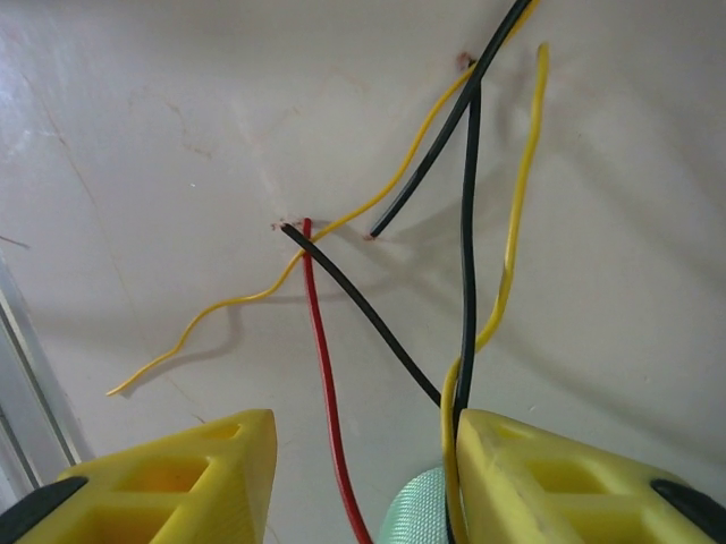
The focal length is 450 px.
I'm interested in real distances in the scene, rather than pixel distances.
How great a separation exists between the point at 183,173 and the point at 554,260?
0.425 feet

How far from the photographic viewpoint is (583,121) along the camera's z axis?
127 millimetres

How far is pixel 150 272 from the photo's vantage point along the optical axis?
0.568 feet

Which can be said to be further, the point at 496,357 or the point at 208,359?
the point at 208,359

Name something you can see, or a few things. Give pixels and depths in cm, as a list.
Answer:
- table (170,136): 15.7 cm

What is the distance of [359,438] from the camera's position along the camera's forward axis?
0.555 feet

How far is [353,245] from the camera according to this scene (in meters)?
0.151

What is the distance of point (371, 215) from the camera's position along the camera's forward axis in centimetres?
14.7

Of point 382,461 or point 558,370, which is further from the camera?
point 382,461

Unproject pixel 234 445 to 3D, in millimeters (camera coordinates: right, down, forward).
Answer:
(-21, 29, 74)

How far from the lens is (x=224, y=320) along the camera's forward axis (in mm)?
170

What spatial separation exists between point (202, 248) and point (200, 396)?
0.062 m

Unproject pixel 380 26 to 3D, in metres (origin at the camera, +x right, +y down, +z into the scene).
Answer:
(0.006, -0.074, 0.133)

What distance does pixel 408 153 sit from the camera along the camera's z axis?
136mm

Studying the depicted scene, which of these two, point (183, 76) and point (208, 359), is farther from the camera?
point (208, 359)

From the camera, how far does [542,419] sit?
15.0 centimetres

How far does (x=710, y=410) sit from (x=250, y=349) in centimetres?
15.5

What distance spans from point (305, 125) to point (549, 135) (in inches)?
2.96
